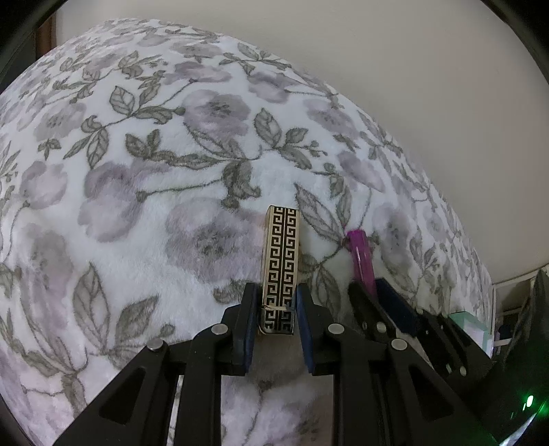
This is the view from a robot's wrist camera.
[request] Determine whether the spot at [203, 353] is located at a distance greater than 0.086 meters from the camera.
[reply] no
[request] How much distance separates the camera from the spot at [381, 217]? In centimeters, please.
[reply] Approximately 19.1 centimeters.
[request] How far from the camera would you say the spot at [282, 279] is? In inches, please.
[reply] It's about 4.9 inches away.
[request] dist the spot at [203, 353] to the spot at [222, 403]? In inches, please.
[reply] 2.6 inches or so.
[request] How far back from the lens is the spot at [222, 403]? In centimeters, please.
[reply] The depth is 9.5 centimeters.
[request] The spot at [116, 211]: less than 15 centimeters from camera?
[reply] yes
